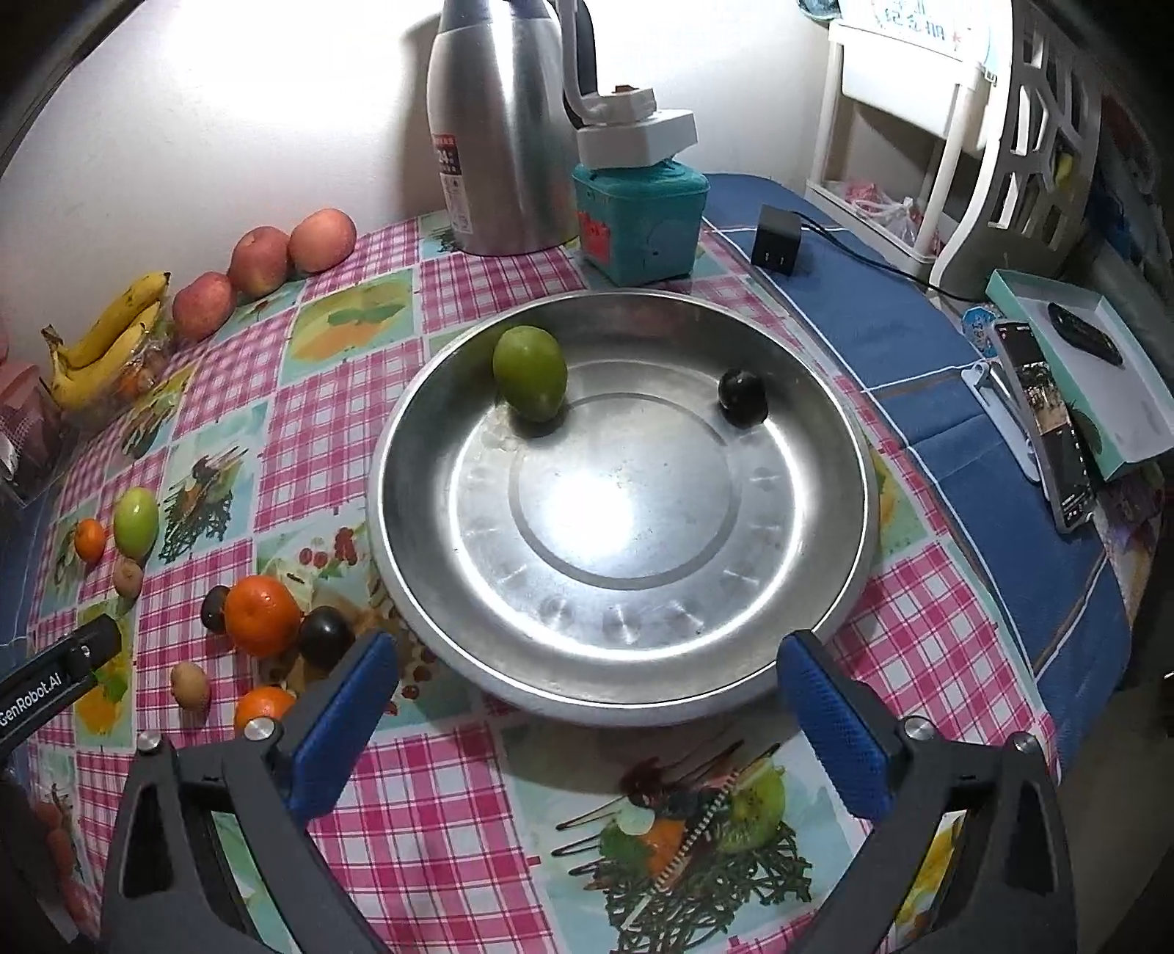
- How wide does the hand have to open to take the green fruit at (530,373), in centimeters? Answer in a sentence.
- The real-world width of the green fruit at (530,373) is close to 3.7 centimeters.
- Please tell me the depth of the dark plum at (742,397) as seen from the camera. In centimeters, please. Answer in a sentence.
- The distance between the lens and the dark plum at (742,397) is 22.7 centimeters.
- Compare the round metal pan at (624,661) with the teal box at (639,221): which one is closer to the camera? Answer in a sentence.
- Between the round metal pan at (624,661) and the teal box at (639,221), the lens is nearest to the round metal pan.
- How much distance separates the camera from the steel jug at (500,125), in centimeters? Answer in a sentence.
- The camera sees the steel jug at (500,125) at a depth of 24.3 centimeters.
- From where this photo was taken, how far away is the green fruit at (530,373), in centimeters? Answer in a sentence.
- Looking through the camera, the green fruit at (530,373) is about 22.0 centimeters away.
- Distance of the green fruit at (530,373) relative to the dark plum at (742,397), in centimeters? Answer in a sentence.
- Going straight from the dark plum at (742,397) to the green fruit at (530,373) covers 11.2 centimeters.
